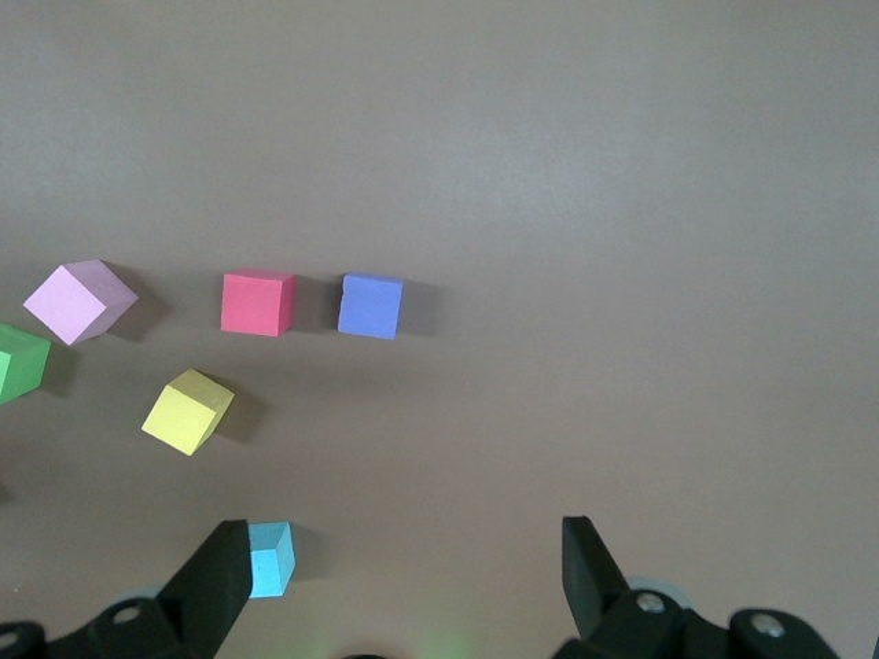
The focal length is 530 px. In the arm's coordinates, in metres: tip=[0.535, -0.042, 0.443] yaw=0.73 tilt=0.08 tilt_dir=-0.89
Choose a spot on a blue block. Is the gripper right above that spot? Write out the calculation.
Blue block: at (371, 298)
Where the gripper would land: (430, 307)
Gap right in the picture ≈ -0.059 m
Gap up in the picture ≈ 0.018 m
Picture right, in the arm's axes = (cos(yaw), sin(yaw)) = (cos(0.73), sin(0.73)) = (0.745, 0.667)
Picture up, in the arm's axes = (-sin(yaw), cos(yaw)) = (-0.667, 0.745)
Move = gap right × picture right + gap up × picture up = -0.059 × (0.745, 0.667) + 0.018 × (-0.667, 0.745) = (-0.056, -0.026) m
Target = tip + move = (0.535, -0.042) + (-0.056, -0.026) = (0.479, -0.068) m
Length of the move = √((-0.056)² + (-0.026)²) = 0.062 m
Lined up (within 0.02 m)? 0.062 ≥ 0.02, so no
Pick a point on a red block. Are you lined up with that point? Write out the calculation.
Red block: at (257, 295)
Where the gripper would land: (430, 307)
Gap right in the picture ≈ -0.173 m
Gap up in the picture ≈ 0.022 m
Picture right, in the arm's axes = (cos(yaw), sin(yaw)) = (cos(0.73), sin(0.73)) = (0.745, 0.667)
Picture up, in the arm's axes = (-sin(yaw), cos(yaw)) = (-0.667, 0.745)
Move = gap right × picture right + gap up × picture up = -0.173 × (0.745, 0.667) + 0.022 × (-0.667, 0.745) = (-0.144, -0.099) m
Target = tip + move = (0.535, -0.042) + (-0.144, -0.099) = (0.391, -0.141) m
Length of the move = √((-0.144)² + (-0.099)²) = 0.175 m
Lined up (within 0.02 m)? 0.175 ≥ 0.02, so no
